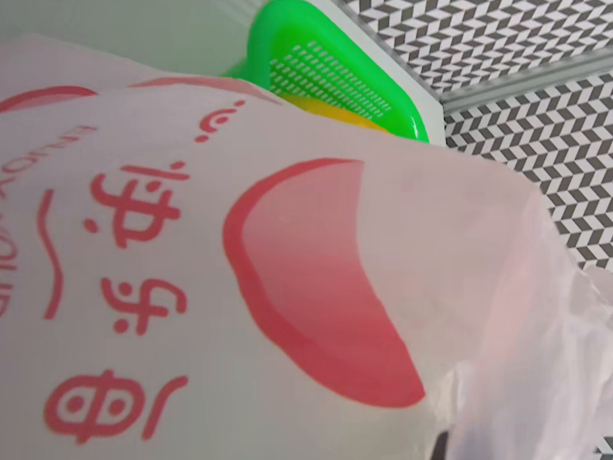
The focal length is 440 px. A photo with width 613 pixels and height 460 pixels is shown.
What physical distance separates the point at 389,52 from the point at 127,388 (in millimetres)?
681

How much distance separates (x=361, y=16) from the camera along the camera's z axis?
25.02 inches

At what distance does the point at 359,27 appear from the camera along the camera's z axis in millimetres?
660

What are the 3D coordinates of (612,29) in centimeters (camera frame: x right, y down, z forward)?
(49.0, -30.8, 59.8)

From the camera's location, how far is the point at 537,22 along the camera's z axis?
606 millimetres

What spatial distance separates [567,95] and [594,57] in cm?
7.7

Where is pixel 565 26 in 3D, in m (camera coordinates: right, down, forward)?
(0.407, -0.305, 0.607)

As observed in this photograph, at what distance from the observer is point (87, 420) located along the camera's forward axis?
137mm

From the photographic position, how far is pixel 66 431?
136 mm

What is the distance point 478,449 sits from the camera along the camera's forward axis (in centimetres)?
8.2

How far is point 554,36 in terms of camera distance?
634 mm

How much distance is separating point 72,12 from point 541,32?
61.6cm

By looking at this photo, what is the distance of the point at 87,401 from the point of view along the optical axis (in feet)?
0.457

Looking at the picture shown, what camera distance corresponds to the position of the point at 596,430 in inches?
4.24

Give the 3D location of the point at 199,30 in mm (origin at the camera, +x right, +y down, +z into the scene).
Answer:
(-82, -156, 409)
